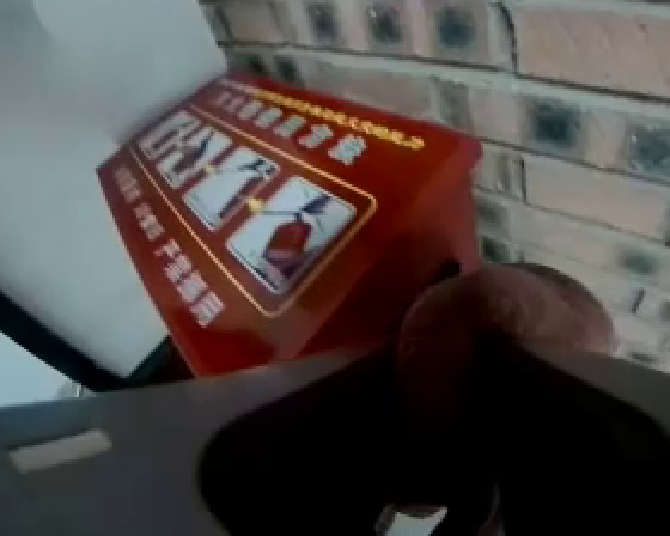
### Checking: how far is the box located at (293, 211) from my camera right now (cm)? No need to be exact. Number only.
22

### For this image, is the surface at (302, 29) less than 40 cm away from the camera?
Yes.

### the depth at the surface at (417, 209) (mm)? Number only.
185

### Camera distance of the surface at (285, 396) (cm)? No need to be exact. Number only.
8

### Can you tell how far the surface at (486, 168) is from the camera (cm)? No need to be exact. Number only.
28

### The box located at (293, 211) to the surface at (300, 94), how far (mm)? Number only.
139

